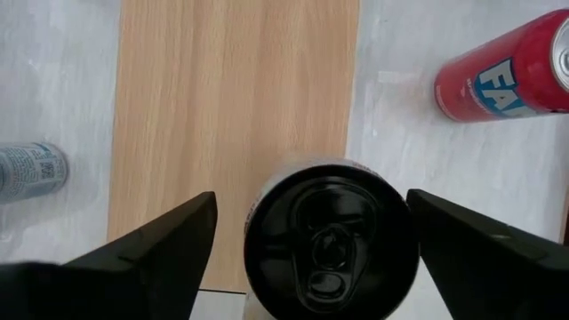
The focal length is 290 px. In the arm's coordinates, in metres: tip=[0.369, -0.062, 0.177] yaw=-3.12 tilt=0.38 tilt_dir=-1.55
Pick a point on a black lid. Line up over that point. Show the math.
Black lid: pixel (331, 239)
Spot straight below the gripper: (313, 208)
Error right in the image ≈ 0.004 m
Error up in the image ≈ -0.007 m
Image right, in the arm's axes = (cos(yaw), sin(yaw)) = (cos(-3.12), sin(-3.12)) = (-1.000, -0.022)
Image up, in the arm's axes = (-sin(yaw), cos(yaw)) = (0.022, -1.000)
Move = error right × image right + error up × image up = 0.004 × (-1.000, -0.022) + (-0.007) × (0.022, -1.000) = (-0.004, 0.007) m
New position = tip + move = (0.369, -0.062) + (-0.004, 0.007) = (0.365, -0.055) m
Length of the move = √((-0.004)² + 0.007²) = 0.008 m
Already lined up (within 0.02 m)? 0.008 < 0.02, so yes
